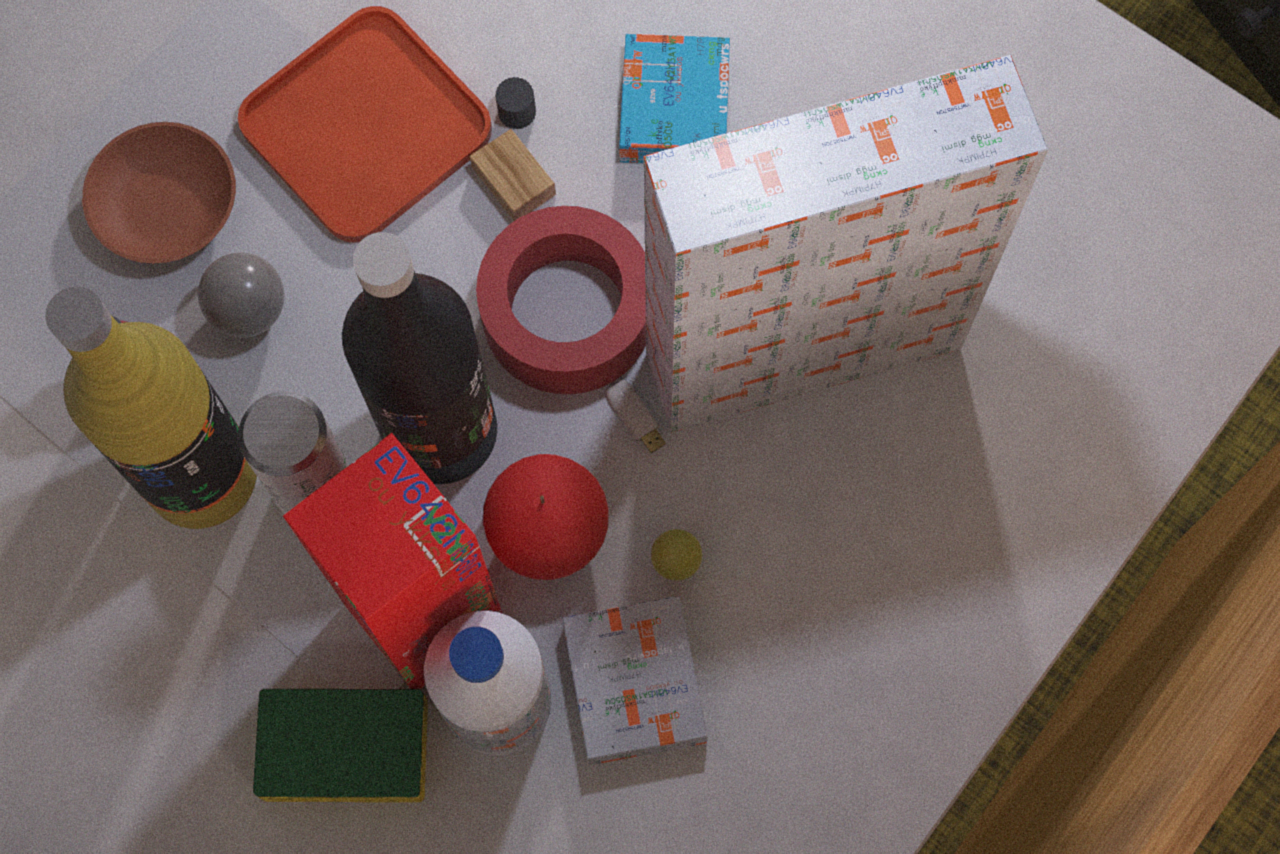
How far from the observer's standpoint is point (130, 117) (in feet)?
4.61

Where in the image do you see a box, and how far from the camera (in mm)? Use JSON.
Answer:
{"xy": [394, 554], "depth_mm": 1076}

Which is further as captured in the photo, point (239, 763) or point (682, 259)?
point (239, 763)

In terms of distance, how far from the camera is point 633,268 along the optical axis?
51.86 inches

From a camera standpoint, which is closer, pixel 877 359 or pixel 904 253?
pixel 904 253

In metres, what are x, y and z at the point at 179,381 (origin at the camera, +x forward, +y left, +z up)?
(1.136, 0.260, 0.026)

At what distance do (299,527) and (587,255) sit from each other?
354 mm

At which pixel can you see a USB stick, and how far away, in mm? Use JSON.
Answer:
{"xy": [635, 415], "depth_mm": 1330}

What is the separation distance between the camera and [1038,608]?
1298 mm

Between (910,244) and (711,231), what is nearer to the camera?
(711,231)

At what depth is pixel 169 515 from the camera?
50.80 inches

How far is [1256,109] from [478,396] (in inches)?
23.34

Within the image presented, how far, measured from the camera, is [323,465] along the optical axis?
121.3 centimetres

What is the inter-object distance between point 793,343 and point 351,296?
32.1 centimetres

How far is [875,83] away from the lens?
1.41 metres

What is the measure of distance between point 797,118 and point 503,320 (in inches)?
12.50

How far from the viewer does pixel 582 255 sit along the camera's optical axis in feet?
4.45

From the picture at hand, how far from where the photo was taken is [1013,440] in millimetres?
1332

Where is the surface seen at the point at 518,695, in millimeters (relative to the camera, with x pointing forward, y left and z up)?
(1159, 70, -155)
